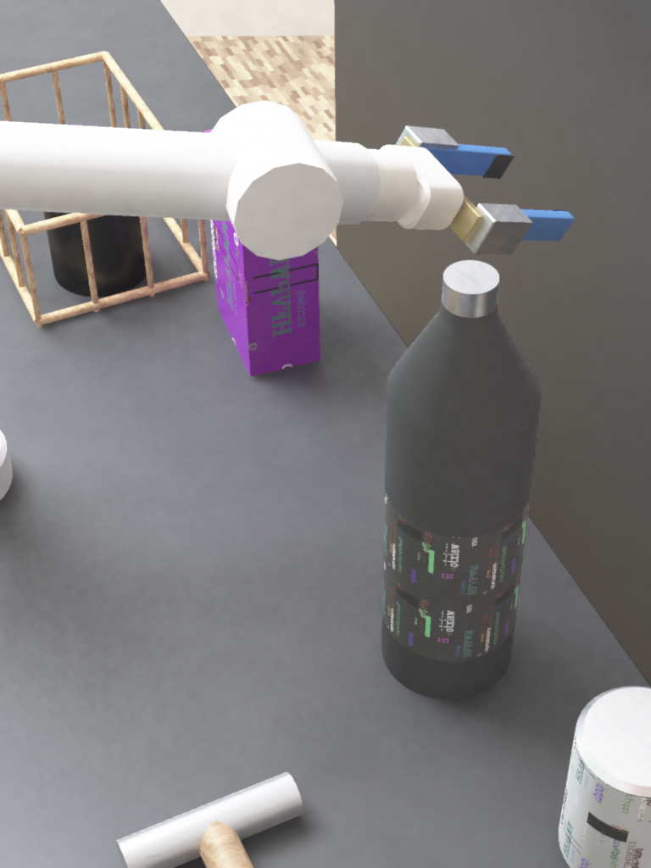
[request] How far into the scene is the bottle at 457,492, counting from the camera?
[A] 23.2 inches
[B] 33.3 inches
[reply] B
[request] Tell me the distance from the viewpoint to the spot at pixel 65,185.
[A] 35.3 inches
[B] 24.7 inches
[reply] A
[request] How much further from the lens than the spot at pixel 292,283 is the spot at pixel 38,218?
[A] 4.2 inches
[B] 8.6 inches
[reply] B
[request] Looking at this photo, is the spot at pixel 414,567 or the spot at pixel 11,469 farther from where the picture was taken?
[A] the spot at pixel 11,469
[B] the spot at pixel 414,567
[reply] A
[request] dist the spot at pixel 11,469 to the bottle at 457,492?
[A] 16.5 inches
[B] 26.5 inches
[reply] A
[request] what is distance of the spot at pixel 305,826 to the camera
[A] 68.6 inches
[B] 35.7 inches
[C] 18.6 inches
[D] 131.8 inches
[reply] B
